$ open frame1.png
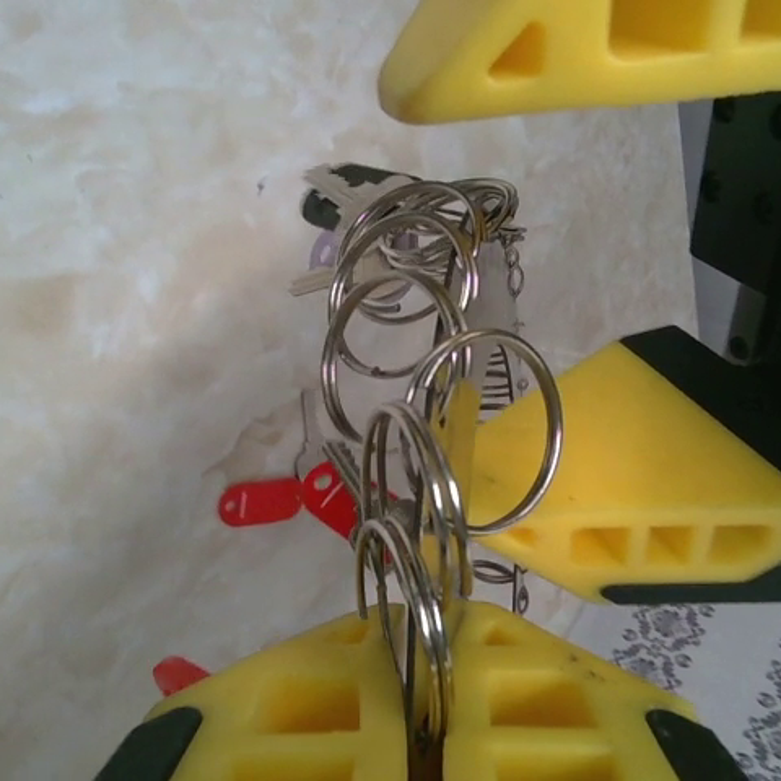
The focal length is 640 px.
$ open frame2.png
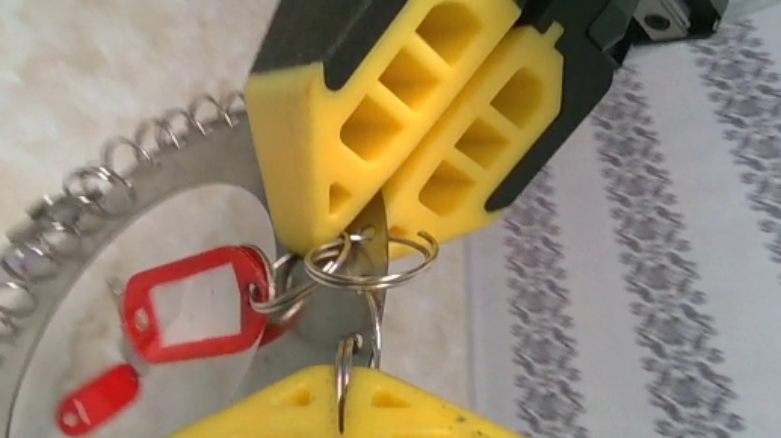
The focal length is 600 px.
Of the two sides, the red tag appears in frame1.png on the left.
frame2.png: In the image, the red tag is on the left.
